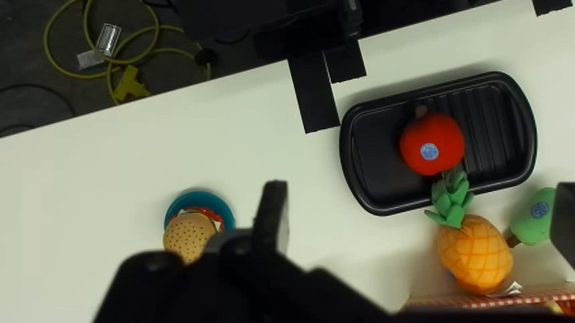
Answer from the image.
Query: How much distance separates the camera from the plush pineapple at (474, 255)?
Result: around 589 mm
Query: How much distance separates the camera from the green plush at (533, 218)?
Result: around 611 mm
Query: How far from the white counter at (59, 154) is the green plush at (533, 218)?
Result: around 642 mm
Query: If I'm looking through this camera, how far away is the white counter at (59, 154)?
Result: around 710 mm
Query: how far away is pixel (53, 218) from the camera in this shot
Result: around 723 mm
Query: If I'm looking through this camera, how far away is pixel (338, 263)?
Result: around 688 mm
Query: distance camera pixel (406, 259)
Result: around 678 mm
